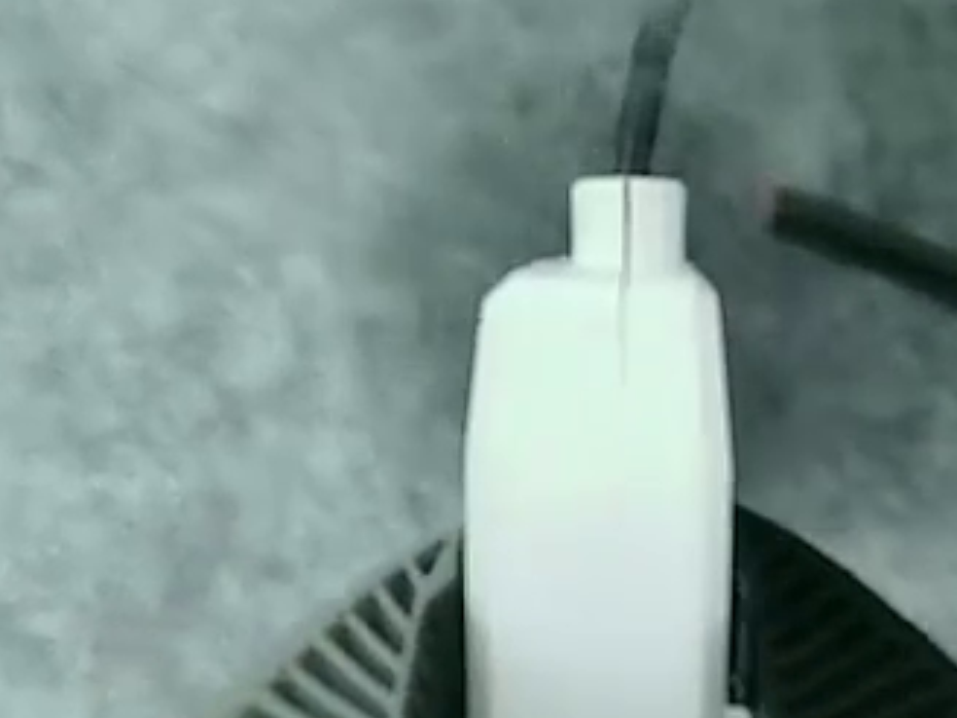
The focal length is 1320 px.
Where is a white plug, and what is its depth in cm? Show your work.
Position in the image: (596, 445)
Edge pixels: (465, 531), (730, 531)
Size in the image = 730 - 465 = 265 px
True size ≈ 2.1 cm
Distance = focal length · true size / size in the image = 1320 · 2.1 / 265 = 10.5 cm
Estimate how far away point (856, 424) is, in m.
0.13
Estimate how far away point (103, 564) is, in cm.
13.5
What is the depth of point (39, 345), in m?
0.13
